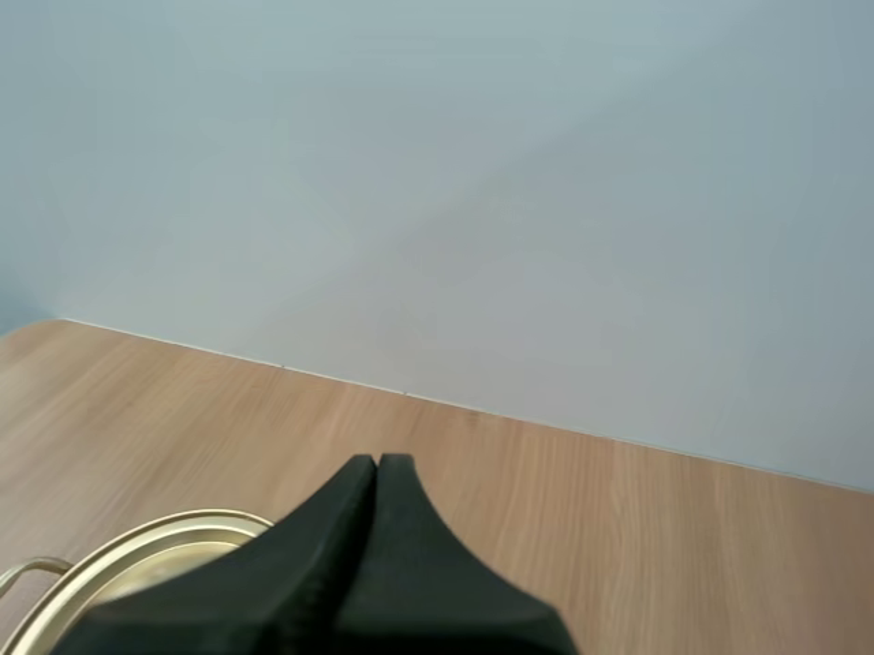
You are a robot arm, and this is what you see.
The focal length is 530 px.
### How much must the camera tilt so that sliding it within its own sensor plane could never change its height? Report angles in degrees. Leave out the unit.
52

